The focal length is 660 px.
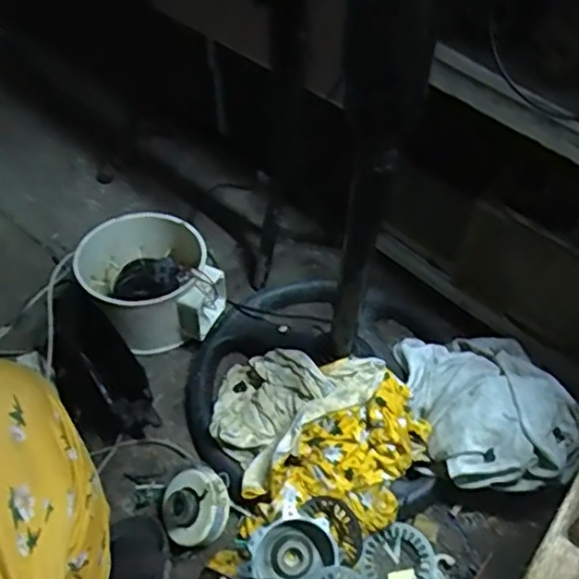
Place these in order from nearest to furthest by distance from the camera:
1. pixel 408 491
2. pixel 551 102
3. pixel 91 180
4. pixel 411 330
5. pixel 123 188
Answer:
pixel 551 102, pixel 408 491, pixel 411 330, pixel 123 188, pixel 91 180

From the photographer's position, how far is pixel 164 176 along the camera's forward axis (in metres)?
1.259

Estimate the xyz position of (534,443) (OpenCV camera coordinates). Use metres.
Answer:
(0.315, 0.199, 0.839)

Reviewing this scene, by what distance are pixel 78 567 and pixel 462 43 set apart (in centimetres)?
69.7

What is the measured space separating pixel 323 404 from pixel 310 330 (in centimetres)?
17.1

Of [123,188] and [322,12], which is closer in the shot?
[322,12]

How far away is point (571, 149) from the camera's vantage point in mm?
801

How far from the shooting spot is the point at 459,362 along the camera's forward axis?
0.929 meters

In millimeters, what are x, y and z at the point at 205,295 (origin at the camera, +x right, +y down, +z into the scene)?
(-128, 9, 1013)

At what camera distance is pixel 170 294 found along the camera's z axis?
98.3 centimetres

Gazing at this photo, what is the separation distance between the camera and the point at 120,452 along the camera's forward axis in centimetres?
93.2

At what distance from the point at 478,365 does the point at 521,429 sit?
4.41 inches

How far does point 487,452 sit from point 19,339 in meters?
0.734

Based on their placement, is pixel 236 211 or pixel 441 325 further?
pixel 236 211

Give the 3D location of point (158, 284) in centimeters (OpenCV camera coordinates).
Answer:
(-19.2, -0.7, 97.3)

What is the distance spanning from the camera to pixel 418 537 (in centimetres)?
84.6

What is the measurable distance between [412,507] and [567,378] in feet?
1.009

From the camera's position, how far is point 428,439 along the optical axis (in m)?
0.880

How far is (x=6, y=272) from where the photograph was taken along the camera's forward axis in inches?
45.34

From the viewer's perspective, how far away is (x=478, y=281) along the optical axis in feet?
3.381

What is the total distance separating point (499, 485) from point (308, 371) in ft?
0.952

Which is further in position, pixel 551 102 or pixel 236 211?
pixel 236 211

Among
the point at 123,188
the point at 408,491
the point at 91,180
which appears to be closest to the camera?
the point at 408,491
